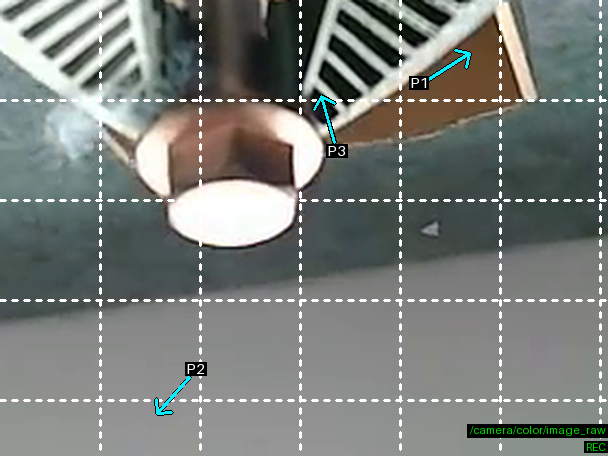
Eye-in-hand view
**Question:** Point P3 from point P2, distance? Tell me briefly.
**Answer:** Around 44.2 centimeters.

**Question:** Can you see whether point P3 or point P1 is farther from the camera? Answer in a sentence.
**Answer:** The more distant is point P1.

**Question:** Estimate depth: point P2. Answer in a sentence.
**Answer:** It's roughly 53.9 centimeters from the lens.

